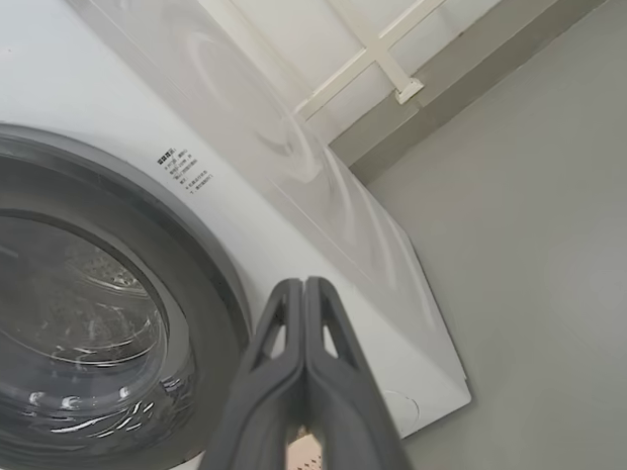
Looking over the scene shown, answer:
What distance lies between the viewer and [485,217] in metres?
0.93

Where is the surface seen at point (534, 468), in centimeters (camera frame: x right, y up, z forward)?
(24.6, -26.2, 55.9)

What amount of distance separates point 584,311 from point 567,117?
0.46 metres

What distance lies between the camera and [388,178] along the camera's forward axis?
4.305 ft

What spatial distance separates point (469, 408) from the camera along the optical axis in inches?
26.34

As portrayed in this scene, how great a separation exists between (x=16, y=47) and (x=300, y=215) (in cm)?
30.2

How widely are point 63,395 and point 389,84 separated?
1.16 meters

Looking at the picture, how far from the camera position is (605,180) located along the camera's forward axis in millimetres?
786

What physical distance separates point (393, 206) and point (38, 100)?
0.88 m

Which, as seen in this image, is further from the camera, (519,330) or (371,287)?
(519,330)

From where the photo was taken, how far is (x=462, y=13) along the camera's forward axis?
139.6 cm

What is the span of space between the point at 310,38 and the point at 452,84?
1.372ft

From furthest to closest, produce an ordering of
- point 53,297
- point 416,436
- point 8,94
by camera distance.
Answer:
point 416,436, point 53,297, point 8,94

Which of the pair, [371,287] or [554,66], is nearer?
[371,287]

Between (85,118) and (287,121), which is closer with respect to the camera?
(85,118)

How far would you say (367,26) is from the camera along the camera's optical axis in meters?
1.27

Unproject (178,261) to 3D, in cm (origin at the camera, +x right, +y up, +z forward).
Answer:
(-13.0, -2.5, 46.8)

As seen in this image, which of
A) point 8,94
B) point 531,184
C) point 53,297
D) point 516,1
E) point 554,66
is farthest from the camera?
point 516,1

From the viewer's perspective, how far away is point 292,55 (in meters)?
1.42

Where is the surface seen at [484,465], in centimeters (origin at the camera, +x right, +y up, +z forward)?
(20.5, -27.9, 60.1)

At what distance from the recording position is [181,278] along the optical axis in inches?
18.92

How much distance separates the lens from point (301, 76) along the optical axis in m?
1.45

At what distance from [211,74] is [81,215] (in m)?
0.25
